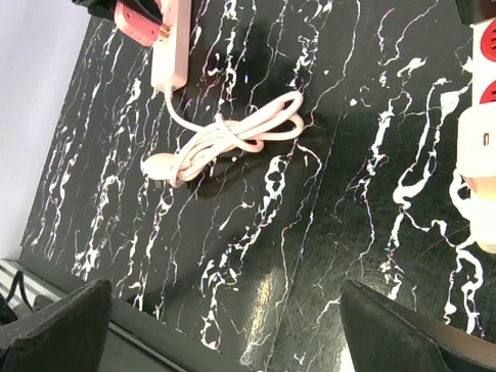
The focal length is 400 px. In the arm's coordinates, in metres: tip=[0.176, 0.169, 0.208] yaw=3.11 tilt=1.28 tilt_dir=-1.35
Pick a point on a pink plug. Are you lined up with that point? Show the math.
Pink plug: at (135, 25)
Going straight down, the gripper lands at: (400, 327)
Error right in the image ≈ -0.226 m
Error up in the image ≈ 0.366 m
Image right, in the arm's axes = (cos(yaw), sin(yaw)) = (cos(3.11), sin(3.11)) = (-1.000, 0.032)
Image up, in the arm's axes = (-sin(yaw), cos(yaw)) = (-0.032, -1.000)
Move = error right × image right + error up × image up = -0.226 × (-1.000, 0.032) + 0.366 × (-0.032, -1.000) = (0.214, -0.373) m
New position = tip + move = (0.176, 0.169) + (0.214, -0.373) = (0.390, -0.204) m
Length of the move = √(0.214² + (-0.373)²) = 0.430 m
Lined up (within 0.02 m)? 0.430 ≥ 0.02, so no
